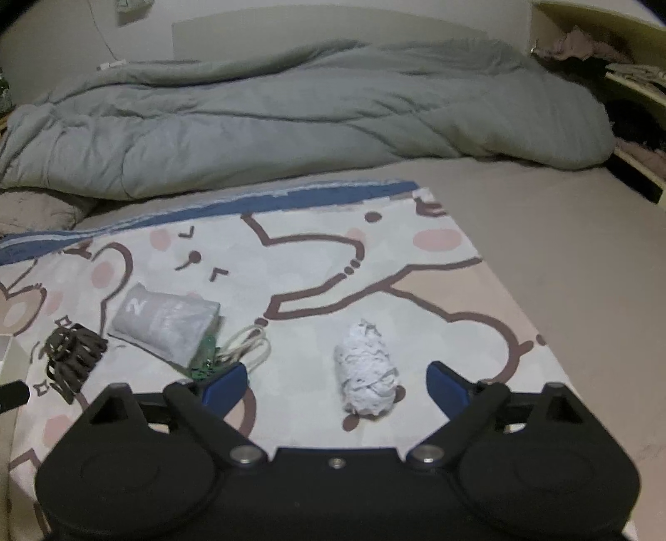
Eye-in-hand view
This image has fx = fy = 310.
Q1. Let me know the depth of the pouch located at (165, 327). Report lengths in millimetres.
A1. about 270 millimetres

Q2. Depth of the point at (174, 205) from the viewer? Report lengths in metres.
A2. about 0.506 metres

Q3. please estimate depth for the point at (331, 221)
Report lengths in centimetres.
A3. about 41.5 centimetres

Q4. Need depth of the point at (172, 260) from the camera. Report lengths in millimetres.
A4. about 360 millimetres

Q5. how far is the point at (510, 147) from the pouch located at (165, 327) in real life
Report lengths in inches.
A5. about 30.9 inches

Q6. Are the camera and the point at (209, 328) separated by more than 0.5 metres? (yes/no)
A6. no

